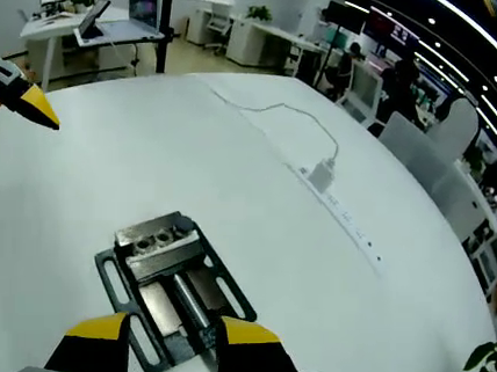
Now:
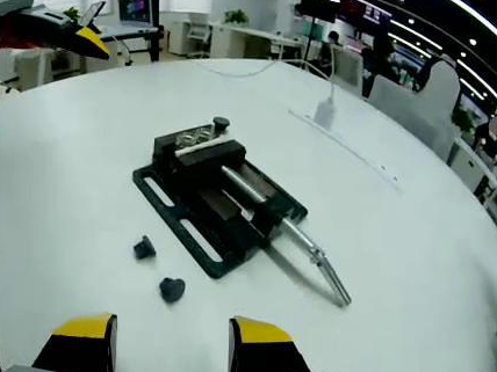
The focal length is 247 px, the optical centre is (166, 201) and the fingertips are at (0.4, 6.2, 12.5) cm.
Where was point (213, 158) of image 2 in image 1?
[165, 269]
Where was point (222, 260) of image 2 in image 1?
[158, 363]
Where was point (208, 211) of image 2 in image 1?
[152, 322]
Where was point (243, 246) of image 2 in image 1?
[175, 359]
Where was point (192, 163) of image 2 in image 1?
[142, 277]
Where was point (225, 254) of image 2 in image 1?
[162, 359]
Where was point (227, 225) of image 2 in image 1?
[164, 341]
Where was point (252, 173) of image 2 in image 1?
[208, 277]
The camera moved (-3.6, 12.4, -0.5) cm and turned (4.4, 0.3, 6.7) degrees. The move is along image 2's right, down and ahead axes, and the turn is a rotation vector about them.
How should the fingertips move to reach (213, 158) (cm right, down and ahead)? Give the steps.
Same point in image 1: (165, 269)
Lens distortion: small
With the camera's turn undone = (165, 269) rotated by (-4.4, -0.3, -6.7) degrees = (173, 290)
Parallax in y = 290 − 158 = 132 px
Pixels from centre = 290 − 201 = 89 px
Depth = (focal length × move down − pixels from centre × move ahead) ÷ parallax = (247 × 12.4 − 89 × (-0.5)) ÷ 132 = (3062.8 − (-44.5)) ÷ 132 = 3107.3 ÷ 132 = 23.5 cm
Right of the camera = (x − centre x) × depth ÷ focal length = (213 − 166) × 23.5 ÷ 247 = 4.5 cm
Down from the camera = (y − centre y) × depth ÷ focal length = (158 − 201) × 23.5 ÷ 247 = -4.1 cm
Offset = (right, down, depth) − fingertips = (4.5, -4.1, 23.5) − (0.4, 6.2, 12.5) = (4.1, -10.3, 11.0) cm
Would the fingertips close on that exact spot? no
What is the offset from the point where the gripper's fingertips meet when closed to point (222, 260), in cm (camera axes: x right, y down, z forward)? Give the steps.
Same point in image 1: (158, 363)
Lens distortion: too large to triangulate
Estimated depth ≈ 19.2 cm
Right of the camera ≈ 4.5 cm
Down from the camera ≈ 4.7 cm
Offset = (right, down, depth) − fingertips = (4.5, 4.7, 19.2) − (0.4, 6.2, 12.5) = (4.1, -1.5, 6.7) cm
Would the fingertips close on that exact spot? no
